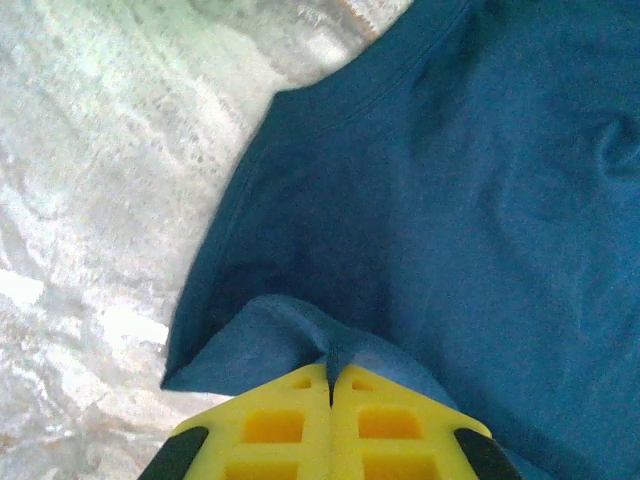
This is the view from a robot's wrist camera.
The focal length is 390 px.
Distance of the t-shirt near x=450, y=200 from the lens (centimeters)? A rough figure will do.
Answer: 24
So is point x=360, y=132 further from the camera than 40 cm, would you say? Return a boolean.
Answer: False
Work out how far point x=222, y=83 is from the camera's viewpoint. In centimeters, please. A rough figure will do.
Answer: 18
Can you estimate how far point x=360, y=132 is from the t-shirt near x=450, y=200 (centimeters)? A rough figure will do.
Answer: 7
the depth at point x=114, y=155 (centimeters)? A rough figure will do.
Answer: 18
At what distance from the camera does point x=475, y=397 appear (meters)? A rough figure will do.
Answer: 0.31
